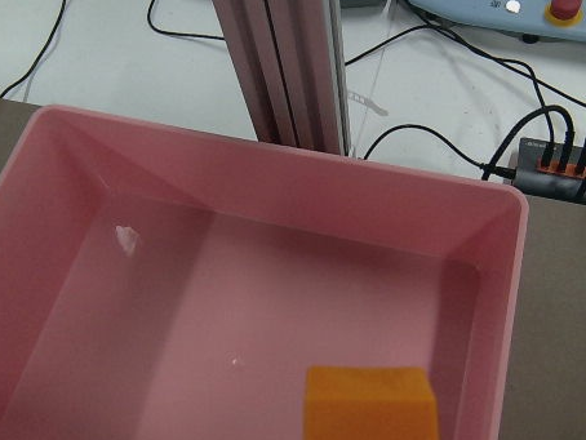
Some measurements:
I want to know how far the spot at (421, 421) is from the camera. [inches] 5.1 inches
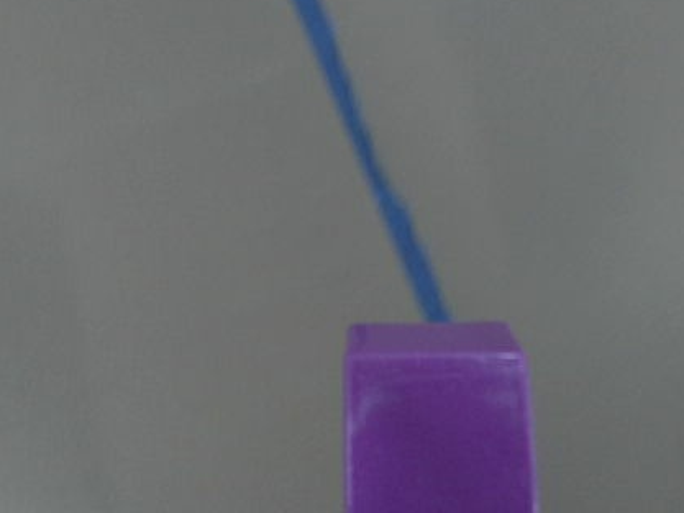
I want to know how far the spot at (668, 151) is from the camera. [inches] 11.7 inches
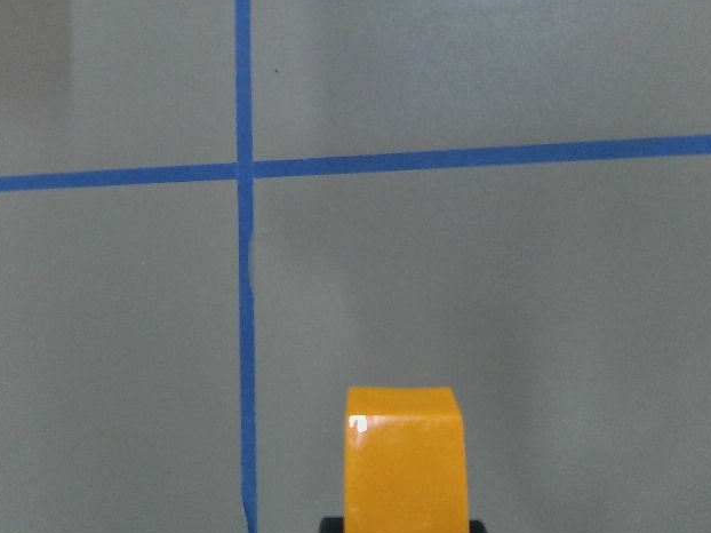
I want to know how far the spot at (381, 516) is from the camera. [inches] 5.1 inches
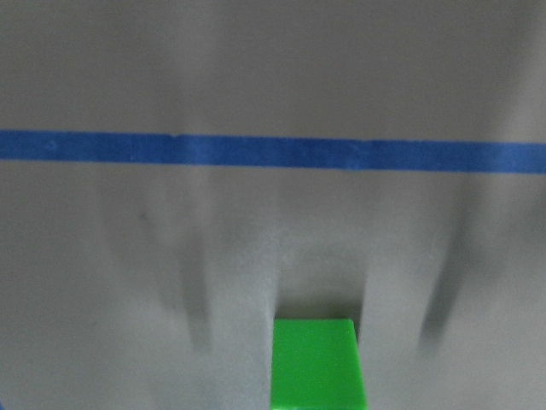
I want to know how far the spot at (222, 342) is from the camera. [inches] 6.6 inches
